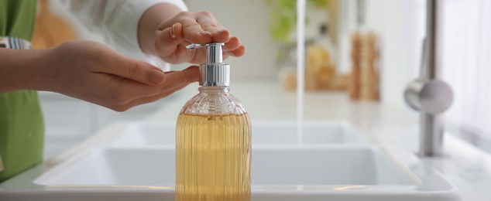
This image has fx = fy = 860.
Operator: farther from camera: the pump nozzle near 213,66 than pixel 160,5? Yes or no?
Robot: no
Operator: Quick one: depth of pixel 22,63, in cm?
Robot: It's 96.8 cm away.
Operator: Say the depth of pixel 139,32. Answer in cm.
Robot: Pixel 139,32 sits about 136.5 cm away.
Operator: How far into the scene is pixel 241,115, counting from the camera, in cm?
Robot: 101.3 cm, roughly.
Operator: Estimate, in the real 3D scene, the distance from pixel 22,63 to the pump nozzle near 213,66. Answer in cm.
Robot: 21.5 cm or so.
